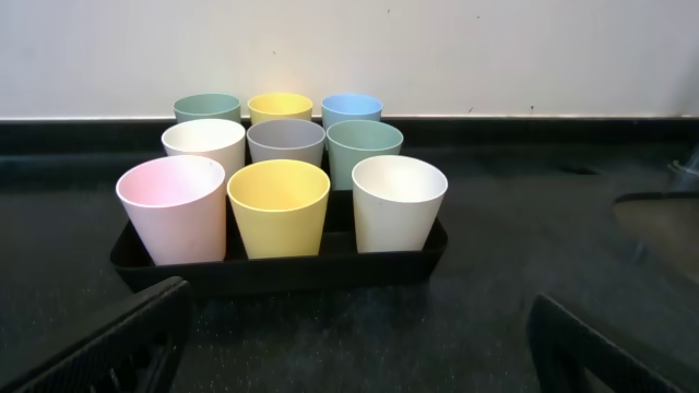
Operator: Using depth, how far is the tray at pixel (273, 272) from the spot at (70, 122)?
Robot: 35.8 cm.
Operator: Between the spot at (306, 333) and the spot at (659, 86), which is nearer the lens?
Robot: The spot at (306, 333).
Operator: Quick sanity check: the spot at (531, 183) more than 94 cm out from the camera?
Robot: Nope.
